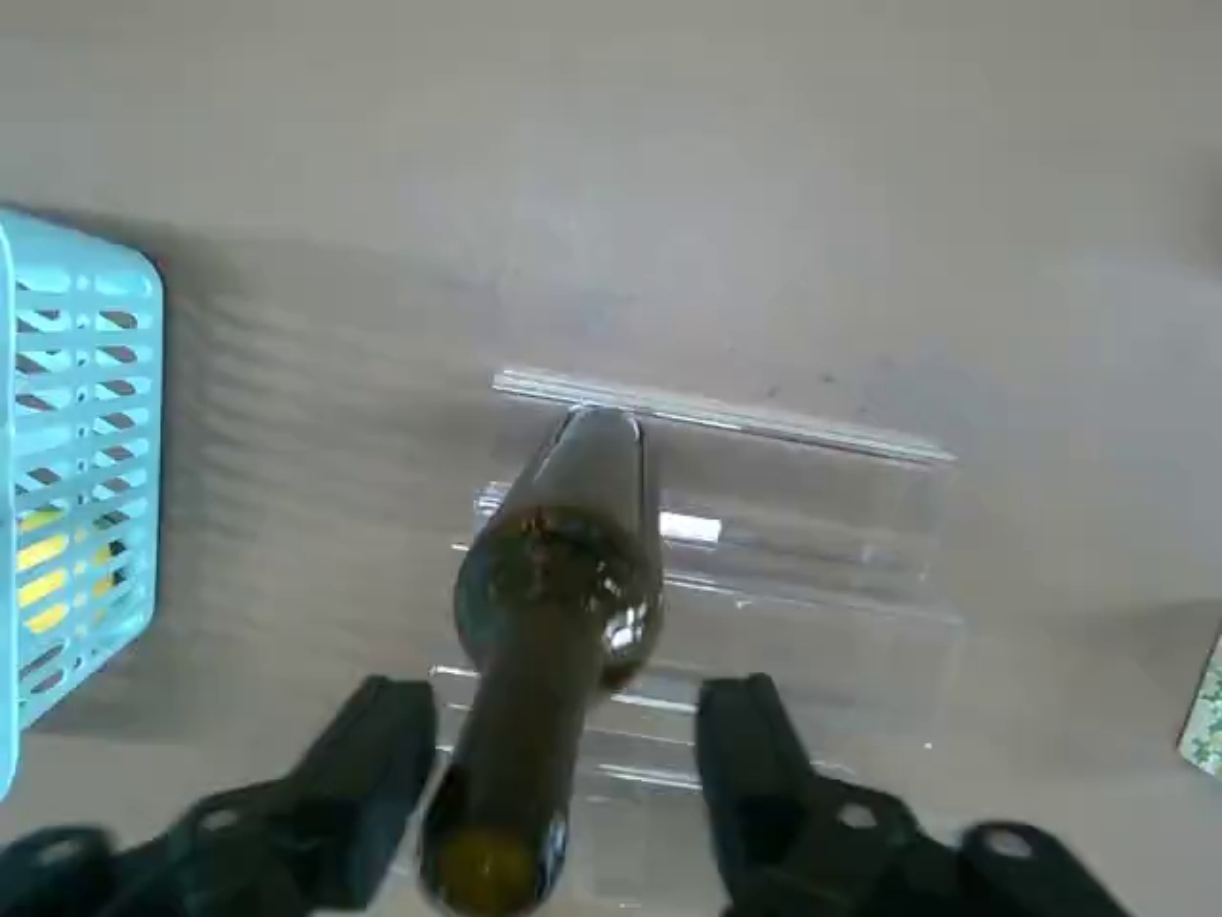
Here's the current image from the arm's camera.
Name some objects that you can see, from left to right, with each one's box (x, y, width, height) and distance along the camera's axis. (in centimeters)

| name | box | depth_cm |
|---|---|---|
| light blue plastic basket | [0, 208, 162, 591] | 37.8 |
| yellow object | [15, 508, 100, 126] | 37.9 |

